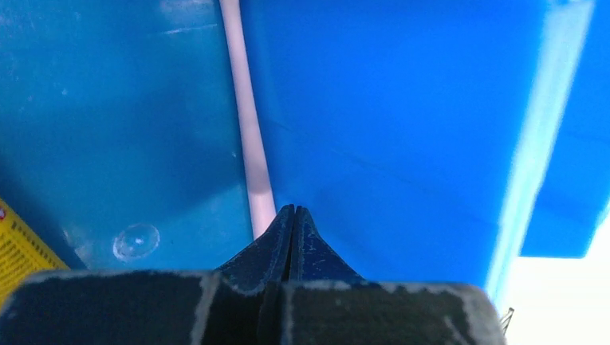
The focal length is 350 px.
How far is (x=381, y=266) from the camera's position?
0.420 ft

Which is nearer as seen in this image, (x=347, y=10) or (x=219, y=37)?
(x=347, y=10)

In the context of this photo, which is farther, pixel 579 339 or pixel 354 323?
pixel 579 339

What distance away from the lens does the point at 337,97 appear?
0.367ft

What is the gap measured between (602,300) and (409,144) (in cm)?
73.0

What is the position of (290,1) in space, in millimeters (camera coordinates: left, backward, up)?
(5, -111, 55)

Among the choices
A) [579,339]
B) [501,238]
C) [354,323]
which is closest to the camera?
[354,323]

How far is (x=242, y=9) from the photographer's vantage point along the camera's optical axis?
0.134m

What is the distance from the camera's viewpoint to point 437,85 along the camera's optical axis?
0.270 feet

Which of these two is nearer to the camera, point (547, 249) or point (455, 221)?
point (455, 221)

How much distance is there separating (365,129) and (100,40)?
90 millimetres

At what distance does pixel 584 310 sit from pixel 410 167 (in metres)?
0.745

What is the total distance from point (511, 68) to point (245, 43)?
104mm

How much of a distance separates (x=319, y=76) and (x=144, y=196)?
0.281 ft

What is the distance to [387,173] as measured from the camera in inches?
4.22

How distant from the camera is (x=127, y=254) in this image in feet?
0.477

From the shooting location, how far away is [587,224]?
207mm

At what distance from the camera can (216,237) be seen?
171mm

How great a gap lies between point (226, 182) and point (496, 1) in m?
0.130

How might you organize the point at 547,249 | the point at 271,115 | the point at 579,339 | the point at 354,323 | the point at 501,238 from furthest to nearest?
the point at 579,339
the point at 547,249
the point at 271,115
the point at 501,238
the point at 354,323

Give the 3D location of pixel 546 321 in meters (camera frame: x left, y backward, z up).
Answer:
(-0.475, -0.660, -0.293)

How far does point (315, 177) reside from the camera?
0.458 ft

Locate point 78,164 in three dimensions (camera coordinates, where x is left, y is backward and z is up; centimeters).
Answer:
(7.9, -12.1, 0.3)
